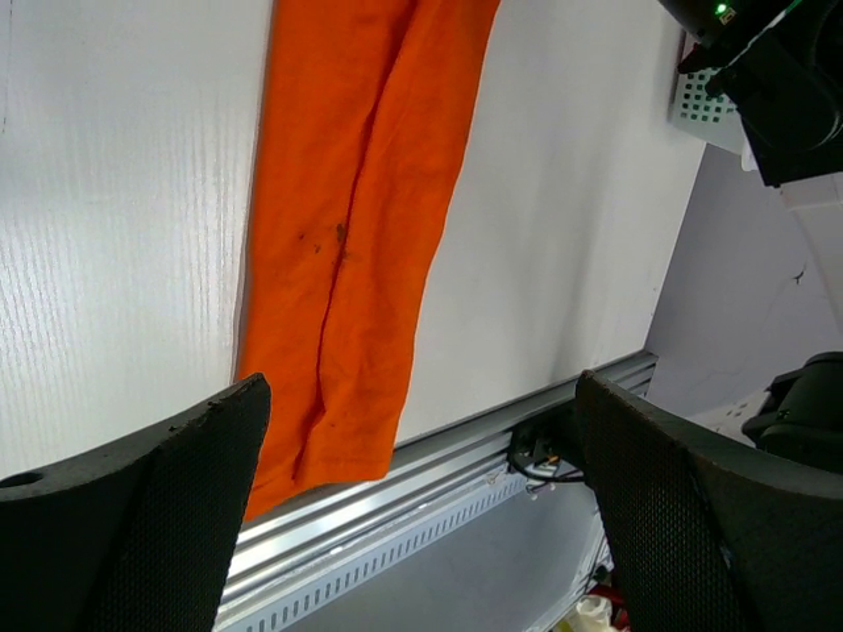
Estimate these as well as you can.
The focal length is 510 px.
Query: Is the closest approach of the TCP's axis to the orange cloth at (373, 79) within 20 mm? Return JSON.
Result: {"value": false}
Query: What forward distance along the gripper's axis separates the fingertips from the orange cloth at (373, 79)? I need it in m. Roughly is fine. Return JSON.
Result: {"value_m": 0.24}
